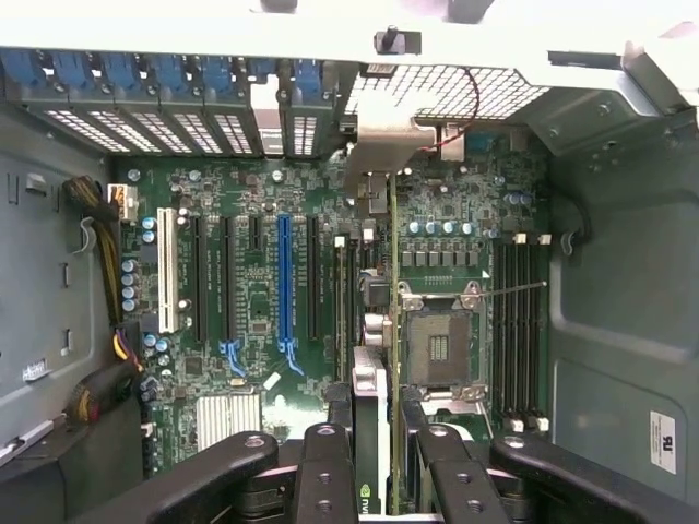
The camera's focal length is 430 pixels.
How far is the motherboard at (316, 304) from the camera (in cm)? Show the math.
True size ≈ 26.5 cm
Opposite edges: (125, 316), (486, 294)
Size in the image = sqrt((486 - 125)^2 + (316 - 294)^2) = 362 px
Depth = focal length * true size / size in the image = 430 * 26.5 / 362 = 31.5 cm
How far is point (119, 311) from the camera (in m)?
0.300
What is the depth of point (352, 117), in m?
0.285
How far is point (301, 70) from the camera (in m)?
0.194
